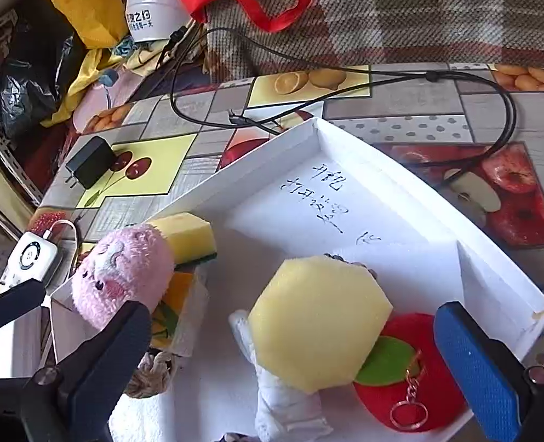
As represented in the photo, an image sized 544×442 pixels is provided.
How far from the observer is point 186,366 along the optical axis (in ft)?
0.746

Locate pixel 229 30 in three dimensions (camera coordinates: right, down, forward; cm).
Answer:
(-7.6, -32.3, 50.6)

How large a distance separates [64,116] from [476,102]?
103.3cm

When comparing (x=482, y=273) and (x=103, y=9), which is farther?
(x=103, y=9)

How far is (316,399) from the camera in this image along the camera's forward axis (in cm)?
17.1

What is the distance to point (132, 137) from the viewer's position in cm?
45.4

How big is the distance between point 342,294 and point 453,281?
0.094m

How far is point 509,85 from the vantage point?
300 mm

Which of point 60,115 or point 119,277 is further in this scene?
point 60,115

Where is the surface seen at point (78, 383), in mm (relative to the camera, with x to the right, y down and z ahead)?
(-50, 42, 68)

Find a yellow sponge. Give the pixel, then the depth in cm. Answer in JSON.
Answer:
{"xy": [319, 322], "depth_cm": 14.9}

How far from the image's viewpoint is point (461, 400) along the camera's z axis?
0.442 ft

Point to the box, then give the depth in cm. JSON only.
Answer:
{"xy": [499, 273], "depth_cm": 17.4}

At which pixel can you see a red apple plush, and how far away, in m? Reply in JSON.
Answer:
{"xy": [412, 374], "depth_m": 0.140}

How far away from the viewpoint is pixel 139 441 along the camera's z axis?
181mm

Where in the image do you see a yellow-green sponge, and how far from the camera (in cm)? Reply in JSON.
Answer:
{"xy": [187, 235], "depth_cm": 23.2}

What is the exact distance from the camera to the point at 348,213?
26.4 cm

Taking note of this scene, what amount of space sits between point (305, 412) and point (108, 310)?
0.120 metres

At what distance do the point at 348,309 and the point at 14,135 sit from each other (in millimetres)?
1033

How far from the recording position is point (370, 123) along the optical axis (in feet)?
1.093

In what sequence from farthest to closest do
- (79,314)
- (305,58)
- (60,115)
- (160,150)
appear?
(60,115) > (305,58) > (160,150) > (79,314)
